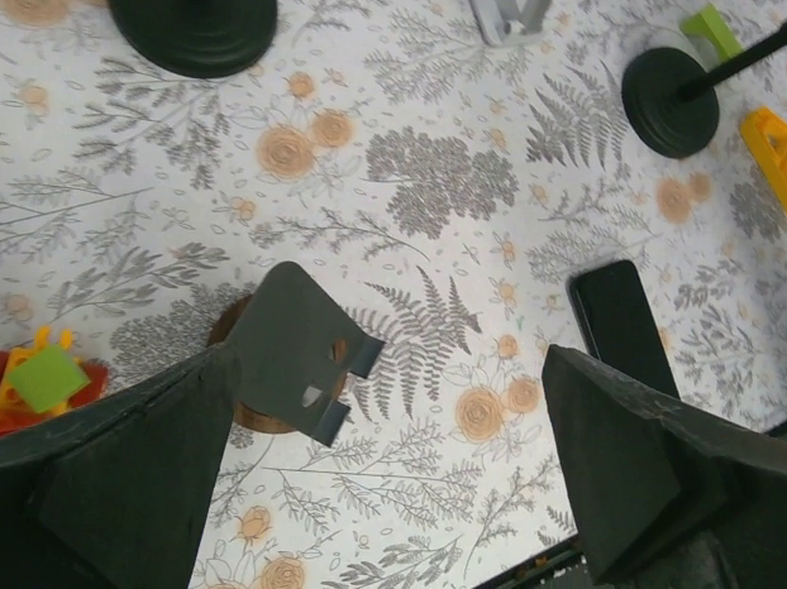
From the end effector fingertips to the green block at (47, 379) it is 207 millimeters.
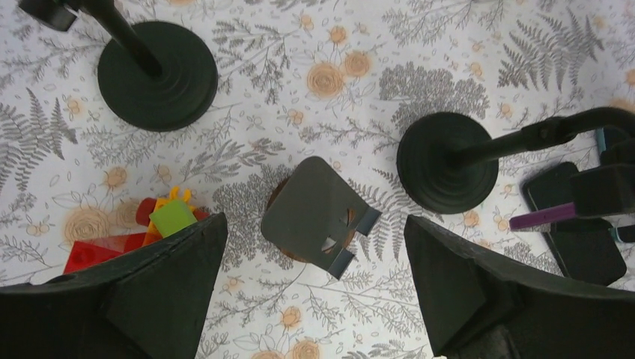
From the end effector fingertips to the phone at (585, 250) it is 376 millimeters.
